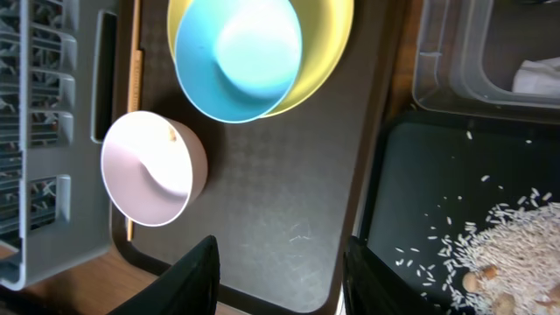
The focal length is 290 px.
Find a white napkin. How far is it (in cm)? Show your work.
Pixel: (537, 75)
Edges: (536, 61), (536, 93)
Apparent span = 93 − 61 = 32 px
Physical span ≈ 2.2 cm
Distance = focal length × physical span / apparent span = 290 × 2.2 / 32 = 19.9 cm
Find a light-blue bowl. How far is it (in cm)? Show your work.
Pixel: (238, 40)
Edges: (176, 61), (300, 61)
Apparent span = 300 − 176 = 124 px
Physical span ≈ 11.2 cm
Distance = focal length × physical span / apparent span = 290 × 11.2 / 124 = 26.2 cm
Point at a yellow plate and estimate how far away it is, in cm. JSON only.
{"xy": [325, 16], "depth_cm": 24.9}
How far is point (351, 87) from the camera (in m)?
0.257
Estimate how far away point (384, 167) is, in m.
0.256
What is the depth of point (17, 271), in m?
0.326
